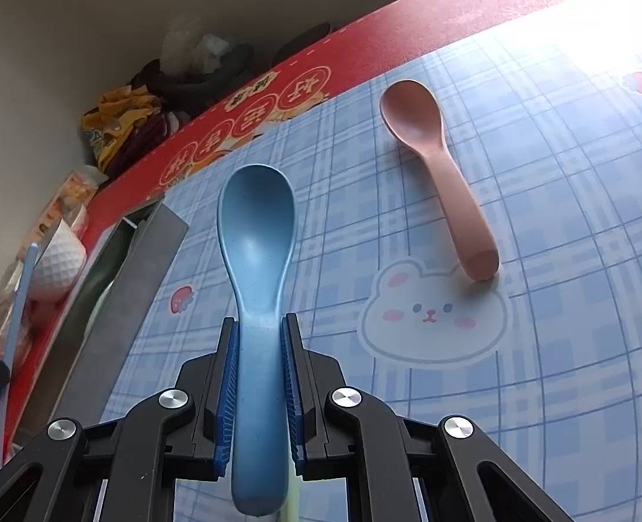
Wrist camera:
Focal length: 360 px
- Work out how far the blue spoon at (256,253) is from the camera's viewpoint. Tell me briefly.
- About 146 millimeters from the camera.
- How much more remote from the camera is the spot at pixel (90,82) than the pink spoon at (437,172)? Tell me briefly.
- 782 millimeters, approximately.
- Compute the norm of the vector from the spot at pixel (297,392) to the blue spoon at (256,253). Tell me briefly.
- Estimated: 72 millimeters.
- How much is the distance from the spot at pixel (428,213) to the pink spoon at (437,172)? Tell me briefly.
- The distance is about 24 millimeters.
